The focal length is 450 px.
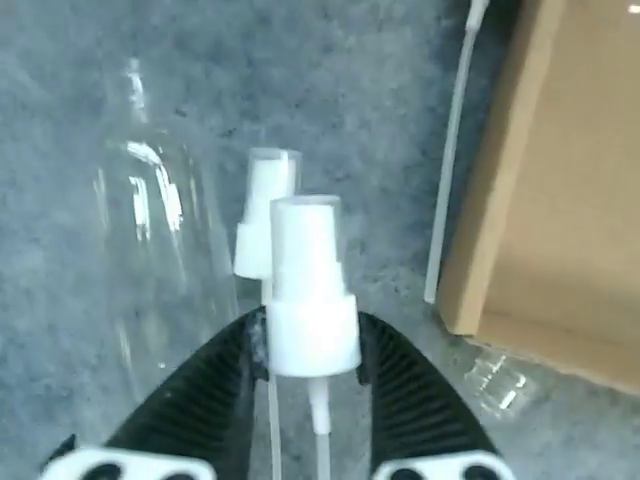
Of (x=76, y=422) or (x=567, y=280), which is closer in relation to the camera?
(x=567, y=280)

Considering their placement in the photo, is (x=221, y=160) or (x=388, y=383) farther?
(x=221, y=160)

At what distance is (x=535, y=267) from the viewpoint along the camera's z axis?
0.147 m

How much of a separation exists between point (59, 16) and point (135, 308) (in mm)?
110

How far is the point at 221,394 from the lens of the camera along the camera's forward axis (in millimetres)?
95

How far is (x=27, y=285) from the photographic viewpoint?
0.578 ft

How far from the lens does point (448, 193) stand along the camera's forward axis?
0.496 feet

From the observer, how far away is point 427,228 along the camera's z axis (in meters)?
0.153

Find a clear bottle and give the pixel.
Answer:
(151, 231)

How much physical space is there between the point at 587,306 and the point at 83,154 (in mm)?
184

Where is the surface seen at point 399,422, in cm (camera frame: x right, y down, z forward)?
(1.4, 3.6, 9.0)

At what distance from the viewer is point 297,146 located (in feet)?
0.513

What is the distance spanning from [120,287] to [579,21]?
7.09 inches

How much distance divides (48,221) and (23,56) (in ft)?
0.202

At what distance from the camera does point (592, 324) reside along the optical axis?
14.7 centimetres

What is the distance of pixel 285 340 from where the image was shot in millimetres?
110

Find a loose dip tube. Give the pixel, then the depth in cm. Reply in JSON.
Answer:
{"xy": [451, 150], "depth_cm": 15.0}

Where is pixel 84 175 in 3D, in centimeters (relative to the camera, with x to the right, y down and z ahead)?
(-9.2, -2.4, 16.8)

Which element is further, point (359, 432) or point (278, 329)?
point (359, 432)
